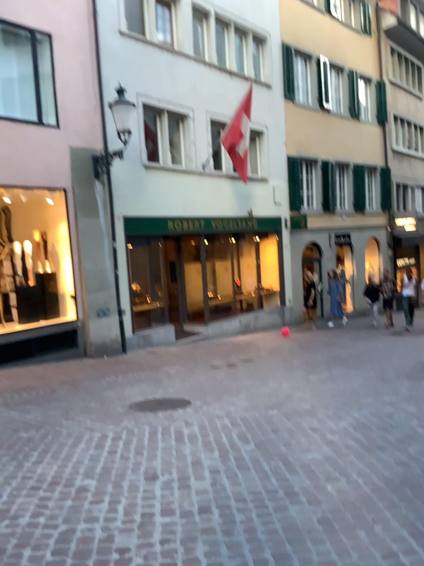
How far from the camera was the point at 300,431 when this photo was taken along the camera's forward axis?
400 centimetres

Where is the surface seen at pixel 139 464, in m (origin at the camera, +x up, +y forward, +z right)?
(-1.34, 3.38, -0.51)

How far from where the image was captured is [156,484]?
303 centimetres

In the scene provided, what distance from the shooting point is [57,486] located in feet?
10.0

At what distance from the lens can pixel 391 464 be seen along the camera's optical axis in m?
3.21

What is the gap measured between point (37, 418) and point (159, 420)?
1.22m

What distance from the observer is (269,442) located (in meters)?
3.75

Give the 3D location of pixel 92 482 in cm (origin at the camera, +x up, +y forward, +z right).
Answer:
(-134, 310, -78)

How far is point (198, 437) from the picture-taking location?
12.9 ft

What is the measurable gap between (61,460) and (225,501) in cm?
141

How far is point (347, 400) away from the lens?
4809mm

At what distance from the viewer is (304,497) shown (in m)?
2.79

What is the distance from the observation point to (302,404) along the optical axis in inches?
187

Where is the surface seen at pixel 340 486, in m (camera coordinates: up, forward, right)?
(-1.29, 2.91, 0.80)
